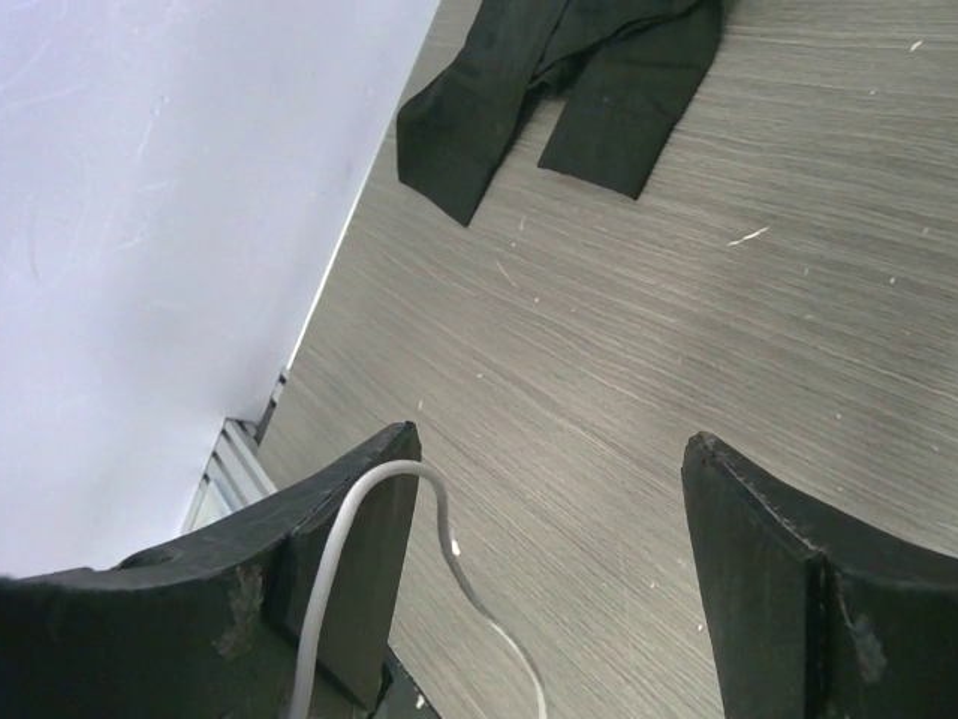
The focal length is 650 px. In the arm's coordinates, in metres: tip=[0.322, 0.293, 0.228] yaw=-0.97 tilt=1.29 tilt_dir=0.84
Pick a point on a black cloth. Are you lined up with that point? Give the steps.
Black cloth: at (618, 51)
Going straight down, the gripper lands at: (836, 518)
Gap right in the picture ~ -0.090 m
Gap up in the picture ~ 0.314 m
Picture right, in the arm's axes = (cos(yaw), sin(yaw)) = (cos(-0.97), sin(-0.97)) = (0.565, -0.825)
Picture up, in the arm's axes = (-sin(yaw), cos(yaw)) = (0.825, 0.565)
Move = gap right * picture right + gap up * picture up = -0.090 * (0.565, -0.825) + 0.314 * (0.825, 0.565) = (0.208, 0.252) m
Goal = tip + move = (0.322, 0.293) + (0.208, 0.252) = (0.530, 0.545) m
Distance to move = sqrt(0.208**2 + 0.252**2) = 0.327 m
Lined up (within 0.02 m)? 0.327 >= 0.02, so no
